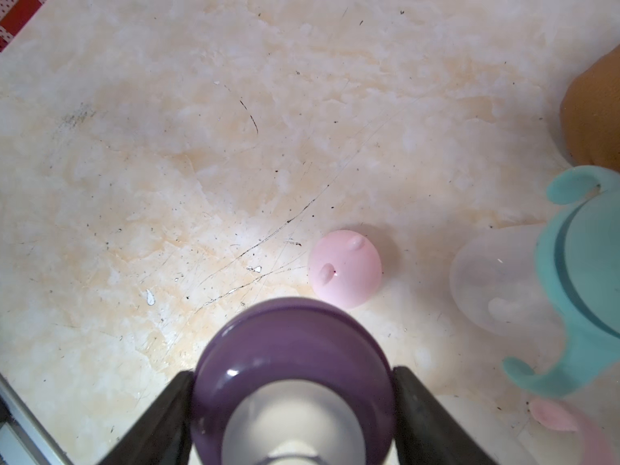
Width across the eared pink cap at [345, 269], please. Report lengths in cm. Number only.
6.2
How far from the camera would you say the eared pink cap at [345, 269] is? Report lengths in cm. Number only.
22.1
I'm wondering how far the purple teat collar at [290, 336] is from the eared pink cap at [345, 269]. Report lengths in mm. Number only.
150
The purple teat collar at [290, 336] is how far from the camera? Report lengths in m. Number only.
0.077
